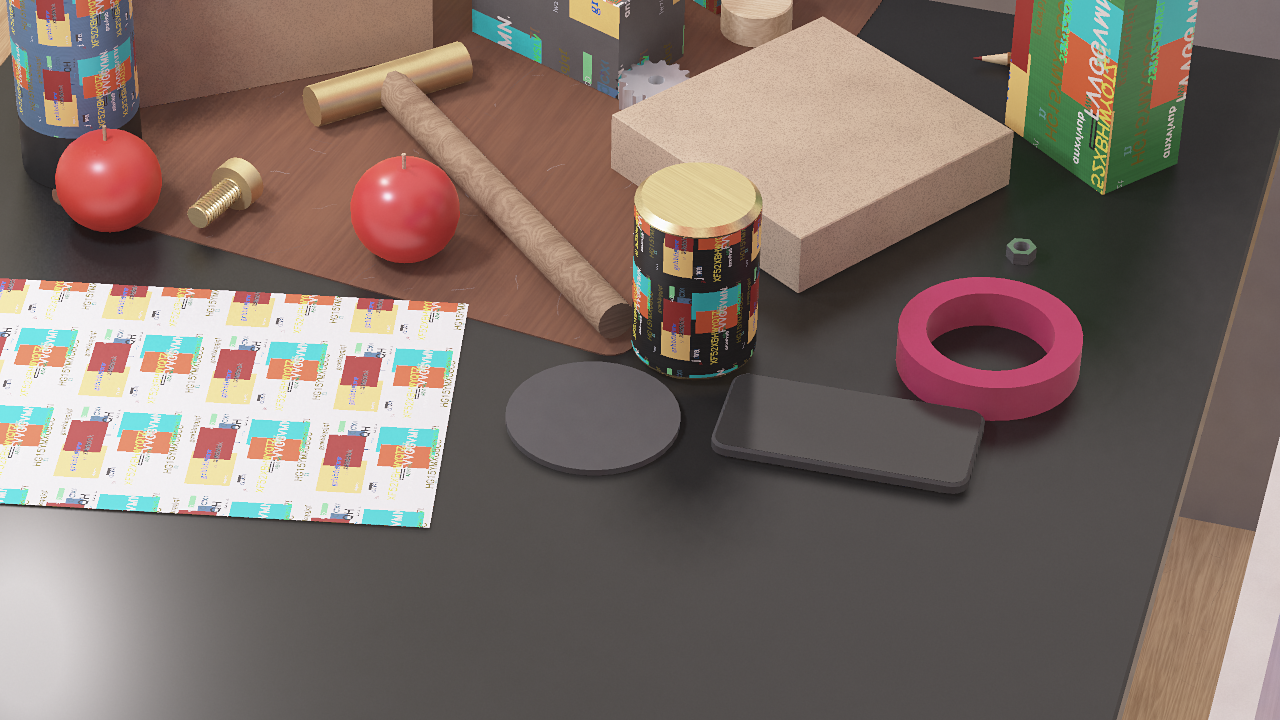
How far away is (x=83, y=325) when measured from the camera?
2204mm

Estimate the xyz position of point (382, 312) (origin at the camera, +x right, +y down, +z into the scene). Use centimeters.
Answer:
(-15.5, -2.9, 221.9)

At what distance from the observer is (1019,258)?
7.444 ft

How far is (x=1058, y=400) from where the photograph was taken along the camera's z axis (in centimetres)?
216.0

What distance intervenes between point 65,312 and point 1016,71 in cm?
62.3

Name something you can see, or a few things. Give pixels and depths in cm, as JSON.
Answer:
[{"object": "nut", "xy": [1021, 251], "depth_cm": 226.9}]

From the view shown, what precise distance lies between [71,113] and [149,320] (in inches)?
6.18

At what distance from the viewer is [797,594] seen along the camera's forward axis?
202.4 cm

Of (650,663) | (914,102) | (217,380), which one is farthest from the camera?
(914,102)

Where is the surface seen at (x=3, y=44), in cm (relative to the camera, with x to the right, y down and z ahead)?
(-62.2, -30.8, 361.4)

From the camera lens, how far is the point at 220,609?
2.006m

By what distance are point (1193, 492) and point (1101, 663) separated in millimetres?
1092

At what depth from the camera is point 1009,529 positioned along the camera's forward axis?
207.1cm

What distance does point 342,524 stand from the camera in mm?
2064

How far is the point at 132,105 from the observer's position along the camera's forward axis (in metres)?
2.305

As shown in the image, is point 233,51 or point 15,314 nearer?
point 15,314

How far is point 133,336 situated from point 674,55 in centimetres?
44.6

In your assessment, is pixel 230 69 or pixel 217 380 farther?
pixel 230 69
